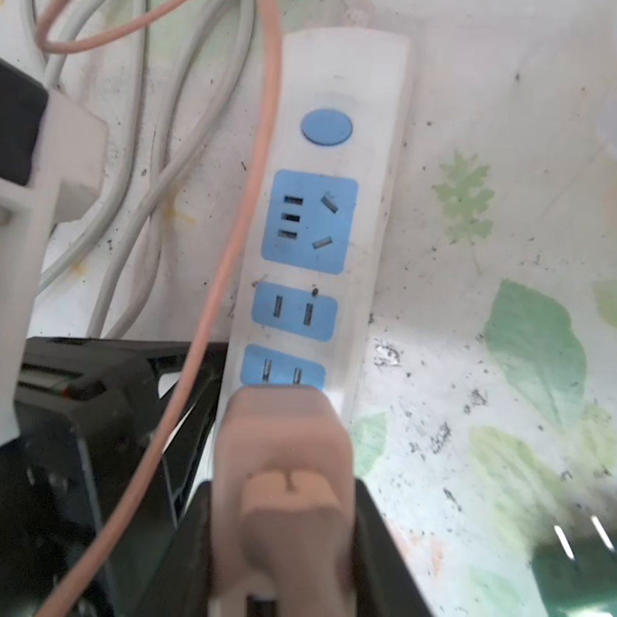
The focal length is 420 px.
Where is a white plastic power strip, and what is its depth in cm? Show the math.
Position in the image: (317, 229)
Opposite edges: (256, 214), (383, 238)
Apparent span = √((383 - 256)² + (238 - 214)²) = 129 px
Real span ≈ 5.0 cm
Depth = focal length × real span / apparent span = 420 × 5.0 / 129 = 16.3 cm
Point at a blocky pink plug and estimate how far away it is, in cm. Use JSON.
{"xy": [282, 436], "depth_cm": 7.5}
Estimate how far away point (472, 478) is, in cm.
16.8
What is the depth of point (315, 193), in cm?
16.2
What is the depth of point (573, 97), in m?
0.159
